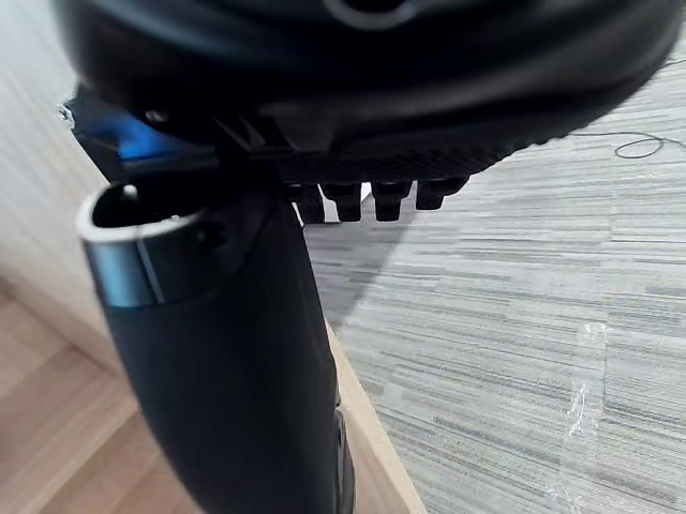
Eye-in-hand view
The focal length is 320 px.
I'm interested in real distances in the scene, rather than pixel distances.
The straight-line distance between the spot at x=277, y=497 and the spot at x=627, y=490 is 81 centimeters.
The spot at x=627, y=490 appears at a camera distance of 57 centimeters.
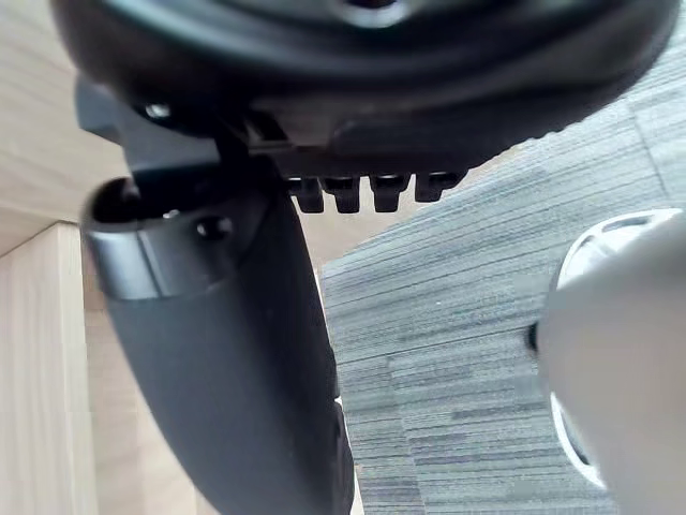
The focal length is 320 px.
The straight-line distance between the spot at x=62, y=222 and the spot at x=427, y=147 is 33 centimeters.
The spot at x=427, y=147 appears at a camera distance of 6 centimeters.
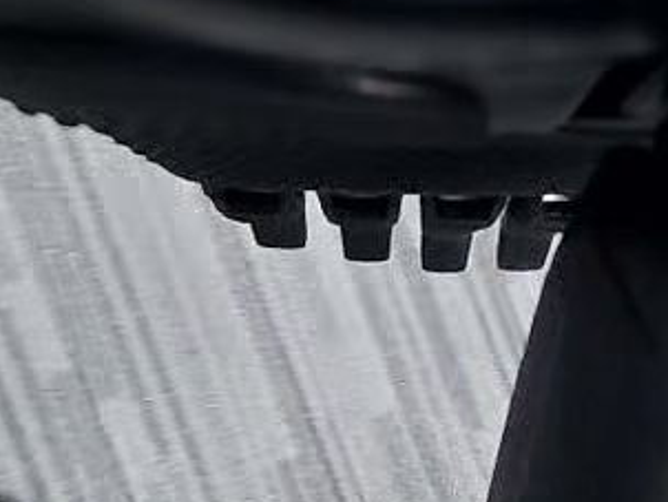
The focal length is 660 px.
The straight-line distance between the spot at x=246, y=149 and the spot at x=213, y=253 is 55 centimeters.
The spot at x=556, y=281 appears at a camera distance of 6 centimeters.
